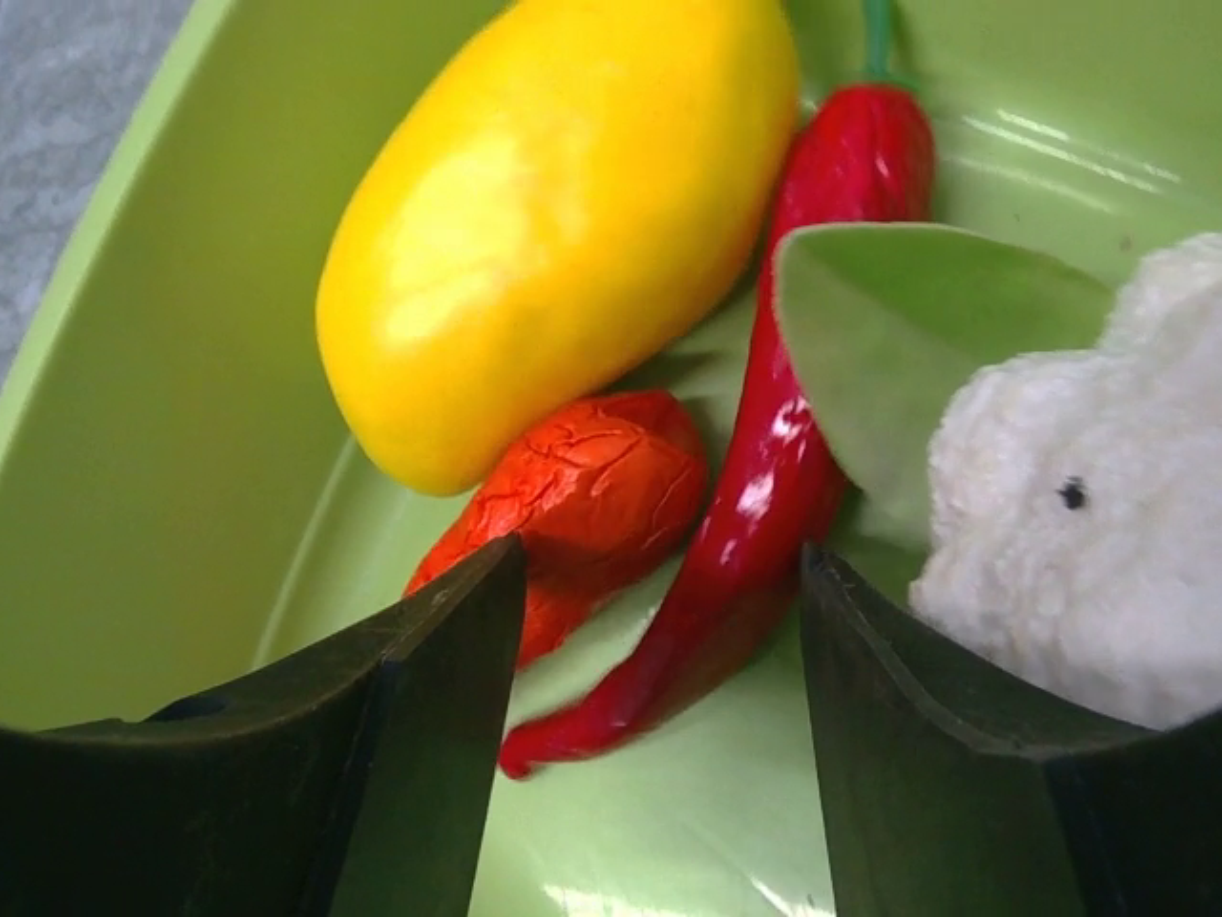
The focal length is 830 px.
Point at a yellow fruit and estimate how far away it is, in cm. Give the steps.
Pixel: (548, 228)
Edge pixels: (452, 60), (660, 348)
Size in the image = √((660 − 452)² + (348 − 60)²) = 355 px
Physical size ≈ 6.3 cm
Distance from the camera = focal length × physical size ÷ size in the image = 830 × 6.3 ÷ 355 = 14.7 cm
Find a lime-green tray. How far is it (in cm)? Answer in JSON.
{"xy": [178, 533], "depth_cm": 17.6}
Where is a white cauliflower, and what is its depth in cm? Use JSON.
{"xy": [1207, 482], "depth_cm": 8.1}
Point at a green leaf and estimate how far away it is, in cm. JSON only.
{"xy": [915, 300], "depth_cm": 12.2}
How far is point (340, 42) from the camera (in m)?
0.150
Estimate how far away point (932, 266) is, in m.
0.124
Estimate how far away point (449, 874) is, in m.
0.103
